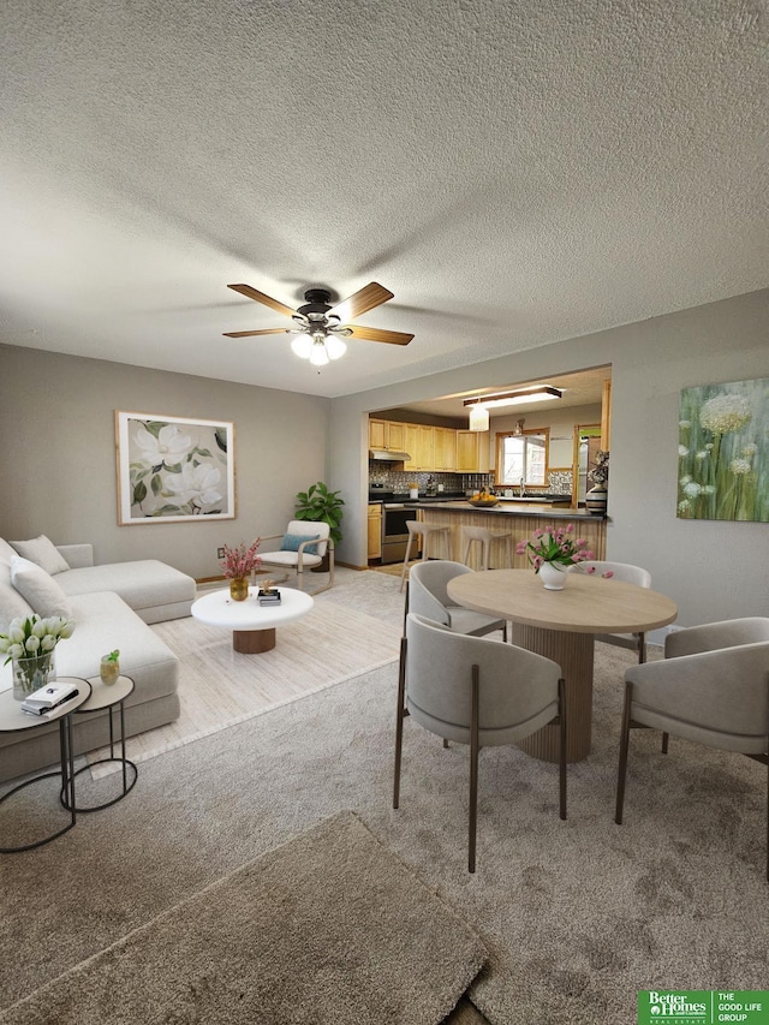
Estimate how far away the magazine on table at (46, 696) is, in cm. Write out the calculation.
Edges: (24, 711), (74, 683)
Actual size ≈ 20.9 cm
Size in the image = √((74 - 24)² + (711 - 683)²) = 57 px
Focal length ≈ 430 px
Distance from the camera = focal length · actual size / size in the image = 430 · 20.9 / 57 = 157.7 cm
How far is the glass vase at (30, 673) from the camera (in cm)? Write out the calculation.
Edges: (22, 658), (22, 701)
Actual size ≈ 16.3 cm
Size in the image = 701 - 658 = 43 px
Distance from the camera = focal length · actual size / size in the image = 430 · 16.3 / 43 = 163.0 cm
